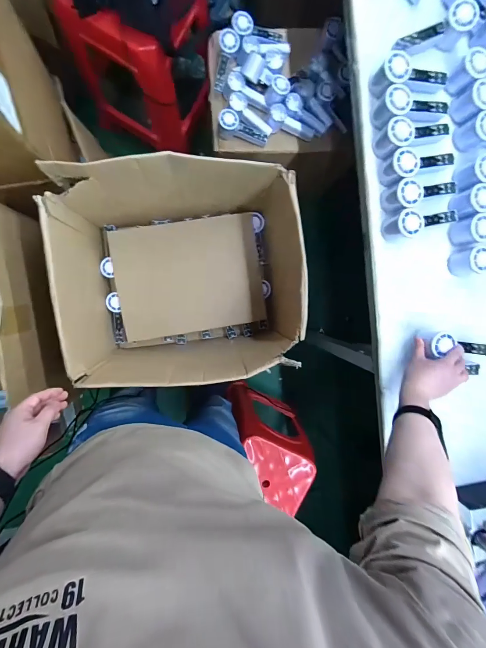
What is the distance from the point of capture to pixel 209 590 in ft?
0.75

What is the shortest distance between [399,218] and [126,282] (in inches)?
26.40

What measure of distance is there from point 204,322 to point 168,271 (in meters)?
0.17

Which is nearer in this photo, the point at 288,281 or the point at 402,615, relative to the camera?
the point at 402,615

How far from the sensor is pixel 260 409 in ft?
5.23

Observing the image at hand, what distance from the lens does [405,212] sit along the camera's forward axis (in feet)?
2.03

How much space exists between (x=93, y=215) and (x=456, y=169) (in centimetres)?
82.8

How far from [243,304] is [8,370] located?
0.57 m

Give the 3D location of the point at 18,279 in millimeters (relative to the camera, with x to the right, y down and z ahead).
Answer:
(-500, -100, 692)

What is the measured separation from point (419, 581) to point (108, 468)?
13.19 inches

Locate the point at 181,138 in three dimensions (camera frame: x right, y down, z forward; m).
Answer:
(-0.240, -0.723, 1.213)

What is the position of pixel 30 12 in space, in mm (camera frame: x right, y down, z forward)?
(-638, -934, 931)

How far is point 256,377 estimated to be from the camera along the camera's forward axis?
153.0cm

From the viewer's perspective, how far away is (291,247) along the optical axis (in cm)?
69.2

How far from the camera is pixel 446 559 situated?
0.32 metres

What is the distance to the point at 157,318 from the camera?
2.688 feet

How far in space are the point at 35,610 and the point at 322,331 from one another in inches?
54.84

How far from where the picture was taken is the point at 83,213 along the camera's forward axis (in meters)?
0.71

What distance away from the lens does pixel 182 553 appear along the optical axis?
0.25 metres

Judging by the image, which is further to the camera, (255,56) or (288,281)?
(255,56)

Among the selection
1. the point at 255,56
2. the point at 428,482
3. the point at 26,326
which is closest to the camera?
the point at 428,482

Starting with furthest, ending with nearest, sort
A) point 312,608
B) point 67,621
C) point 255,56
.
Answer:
point 255,56
point 312,608
point 67,621
